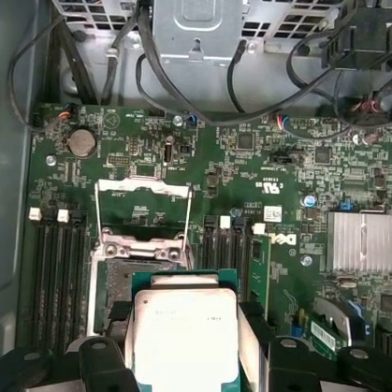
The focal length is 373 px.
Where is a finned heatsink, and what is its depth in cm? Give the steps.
Location: (360, 239)
Endpoints: (360, 271), (362, 213)
Size in the image = sqrt((362 - 360)^2 + (271 - 213)^2) = 58 px
Real size ≈ 4.1 cm
Depth = focal length * real size / size in the image = 373 * 4.1 / 58 = 26.4 cm
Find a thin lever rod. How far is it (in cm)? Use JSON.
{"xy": [187, 220], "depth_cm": 27.3}
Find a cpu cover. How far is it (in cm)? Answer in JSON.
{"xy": [145, 187], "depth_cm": 27.9}
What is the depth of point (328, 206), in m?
0.28
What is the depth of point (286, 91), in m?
0.29
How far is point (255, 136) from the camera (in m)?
0.28
